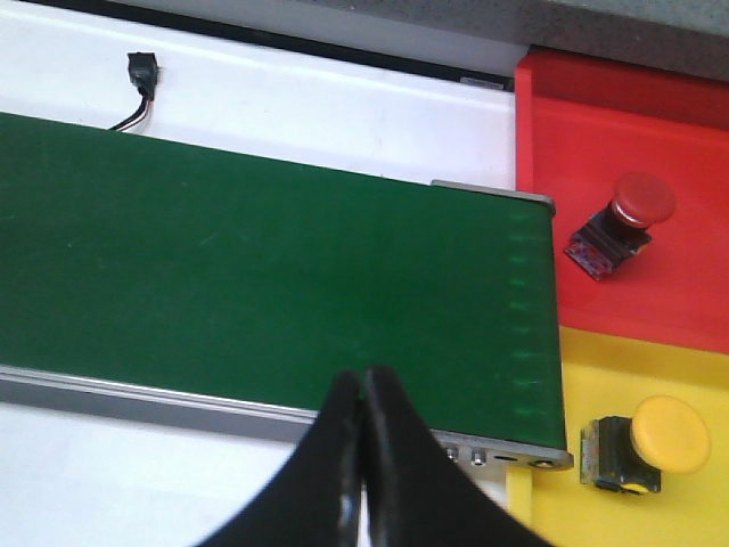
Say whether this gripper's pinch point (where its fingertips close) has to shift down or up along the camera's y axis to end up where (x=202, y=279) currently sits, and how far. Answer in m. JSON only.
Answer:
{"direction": "up", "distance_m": 0.022}

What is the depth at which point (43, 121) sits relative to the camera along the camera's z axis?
1.101 feet

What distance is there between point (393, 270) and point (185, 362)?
119 mm

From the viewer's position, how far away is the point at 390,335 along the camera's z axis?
0.293 metres

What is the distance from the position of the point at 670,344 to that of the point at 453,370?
0.511ft

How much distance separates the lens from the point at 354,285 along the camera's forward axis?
30.5cm

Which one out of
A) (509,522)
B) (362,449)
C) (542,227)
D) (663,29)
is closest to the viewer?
(509,522)

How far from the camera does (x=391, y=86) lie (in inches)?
19.03

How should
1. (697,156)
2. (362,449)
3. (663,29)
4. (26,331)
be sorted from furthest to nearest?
(697,156), (663,29), (26,331), (362,449)

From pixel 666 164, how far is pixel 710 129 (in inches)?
2.58

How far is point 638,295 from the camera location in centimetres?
40.2

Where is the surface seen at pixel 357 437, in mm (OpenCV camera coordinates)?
(-1, 27, 86)

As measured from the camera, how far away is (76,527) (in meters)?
0.295

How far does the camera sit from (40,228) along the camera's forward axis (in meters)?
0.302

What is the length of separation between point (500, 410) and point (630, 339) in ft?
0.401

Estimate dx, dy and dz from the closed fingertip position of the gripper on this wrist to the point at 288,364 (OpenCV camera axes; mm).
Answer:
(-39, 20, 163)

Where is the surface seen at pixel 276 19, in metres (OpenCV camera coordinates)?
(-0.072, -0.203, 0.477)

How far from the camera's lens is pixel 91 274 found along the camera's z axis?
0.292 meters

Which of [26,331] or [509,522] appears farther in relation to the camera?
[26,331]

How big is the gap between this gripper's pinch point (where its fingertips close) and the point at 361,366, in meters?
0.168

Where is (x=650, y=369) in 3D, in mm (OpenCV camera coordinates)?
(187, 71, 365)

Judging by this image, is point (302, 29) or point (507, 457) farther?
point (302, 29)

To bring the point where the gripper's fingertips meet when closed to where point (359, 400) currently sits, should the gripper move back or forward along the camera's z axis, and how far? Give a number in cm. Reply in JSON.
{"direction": "back", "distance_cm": 1.9}

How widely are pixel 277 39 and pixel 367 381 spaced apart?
0.451m

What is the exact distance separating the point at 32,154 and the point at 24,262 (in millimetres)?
71

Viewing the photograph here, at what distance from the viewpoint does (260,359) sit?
279mm

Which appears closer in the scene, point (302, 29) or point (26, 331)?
point (26, 331)
